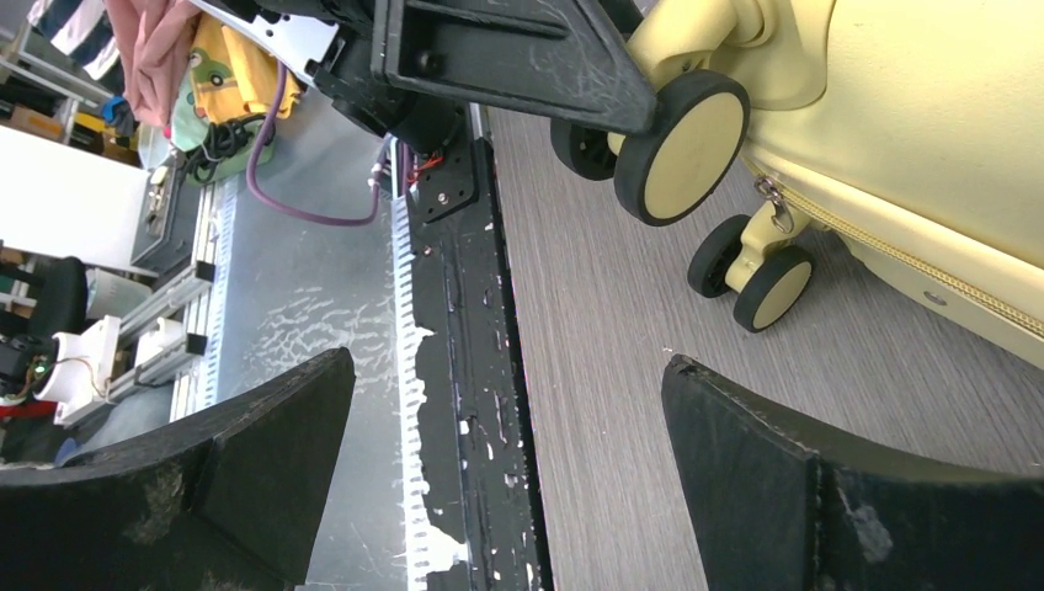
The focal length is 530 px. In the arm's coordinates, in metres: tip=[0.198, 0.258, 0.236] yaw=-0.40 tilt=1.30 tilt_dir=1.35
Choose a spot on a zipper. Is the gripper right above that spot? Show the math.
Zipper: at (911, 261)
Going straight down, the gripper lands at: (708, 445)
Offset right in the image ≈ 0.107 m
Offset up in the image ≈ 0.039 m
Image right, in the arm's axes = (cos(yaw), sin(yaw)) = (cos(-0.40), sin(-0.40)) = (0.921, -0.389)
Image up, in the arm's axes = (-sin(yaw), cos(yaw)) = (0.389, 0.921)
Move = offset right × image right + offset up × image up = 0.107 × (0.921, -0.389) + 0.039 × (0.389, 0.921) = (0.114, -0.006) m
New position = tip + move = (0.198, 0.258) + (0.114, -0.006) = (0.312, 0.252) m
Length of the move = √(0.114² + (-0.006)²) = 0.114 m
Lined up (within 0.02 m)? 0.114 ≥ 0.02, so no
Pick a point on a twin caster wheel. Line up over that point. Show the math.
Twin caster wheel: at (669, 169)
Going straight down, the gripper lands at: (708, 445)
Offset right in the image ≈ 0.046 m, ignoring height (the point only appears left of the landing spot because of the viewpoint)
Offset up in the image ≈ 0.064 m
Image right, in the arm's axes = (cos(yaw), sin(yaw)) = (cos(-0.40), sin(-0.40)) = (0.921, -0.389)
Image up, in the arm's axes = (-sin(yaw), cos(yaw)) = (0.389, 0.921)
Move = offset right × image right + offset up × image up = 0.046 × (0.921, -0.389) + 0.064 × (0.389, 0.921) = (0.067, 0.041) m
New position = tip + move = (0.198, 0.258) + (0.067, 0.041) = (0.265, 0.299) m
Length of the move = √(0.067² + 0.041²) = 0.079 m
Lined up already (within 0.02 m)? 0.079 ≥ 0.02, so no
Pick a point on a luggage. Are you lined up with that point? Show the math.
Luggage: at (868, 97)
Going straight down, the gripper lands at: (708, 445)
Offset right in the image ≈ 0.102 m
Offset up in the image ≈ 0.068 m
Image right, in the arm's axes = (cos(yaw), sin(yaw)) = (cos(-0.40), sin(-0.40)) = (0.921, -0.389)
Image up, in the arm's axes = (-sin(yaw), cos(yaw)) = (0.389, 0.921)
Move = offset right × image right + offset up × image up = 0.102 × (0.921, -0.389) + 0.068 × (0.389, 0.921) = (0.120, 0.023) m
New position = tip + move = (0.198, 0.258) + (0.120, 0.023) = (0.318, 0.281) m
Length of the move = √(0.120² + 0.023²) = 0.122 m
Lined up (within 0.02 m)? 0.122 ≥ 0.02, so no
